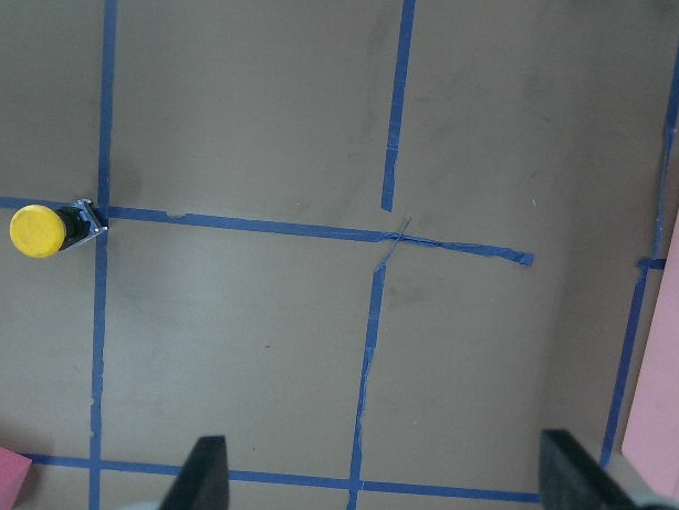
depth of point <604, 184>
(in inches) No need to be exact.
About 18 inches

Depth reading at point <633, 354> in inches? No need to be exact.
About 19 inches

the depth at point <102, 70> in inches? No need to be exact.
About 17 inches

